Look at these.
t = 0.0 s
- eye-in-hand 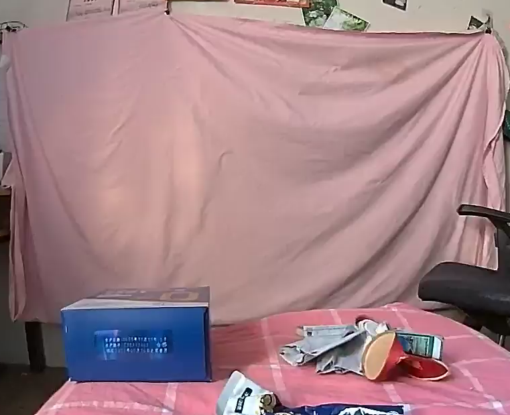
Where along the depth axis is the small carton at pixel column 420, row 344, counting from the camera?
0.4 m
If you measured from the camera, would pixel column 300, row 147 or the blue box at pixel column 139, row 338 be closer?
the blue box at pixel column 139, row 338
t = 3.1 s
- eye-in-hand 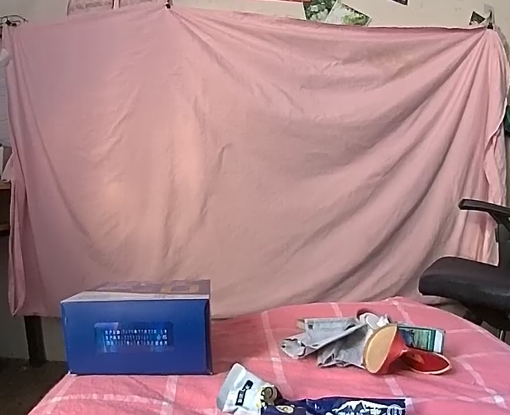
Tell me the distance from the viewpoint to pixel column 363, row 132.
1.4 m
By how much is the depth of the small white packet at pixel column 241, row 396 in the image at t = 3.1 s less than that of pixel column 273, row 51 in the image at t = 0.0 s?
1.1 m
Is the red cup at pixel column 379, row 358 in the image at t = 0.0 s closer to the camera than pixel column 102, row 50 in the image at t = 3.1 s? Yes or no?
yes
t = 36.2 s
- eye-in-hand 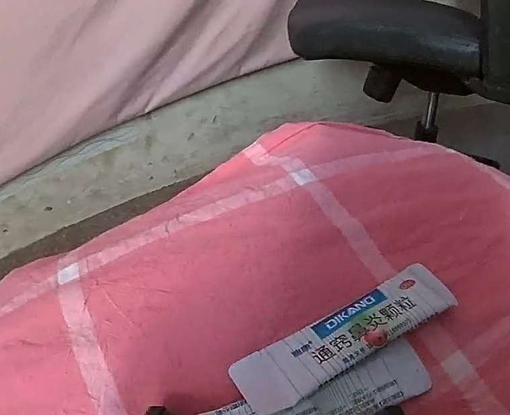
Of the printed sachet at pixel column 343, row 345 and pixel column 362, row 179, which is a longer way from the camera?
pixel column 362, row 179
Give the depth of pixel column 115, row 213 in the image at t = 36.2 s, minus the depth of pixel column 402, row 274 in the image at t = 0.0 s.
-0.4 m
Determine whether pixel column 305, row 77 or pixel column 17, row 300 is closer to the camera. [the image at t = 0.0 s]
pixel column 17, row 300
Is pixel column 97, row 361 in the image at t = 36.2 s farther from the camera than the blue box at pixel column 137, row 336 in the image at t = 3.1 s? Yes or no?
no
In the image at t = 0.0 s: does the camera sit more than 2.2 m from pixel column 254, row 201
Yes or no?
no
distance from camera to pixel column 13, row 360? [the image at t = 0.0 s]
1.4 m
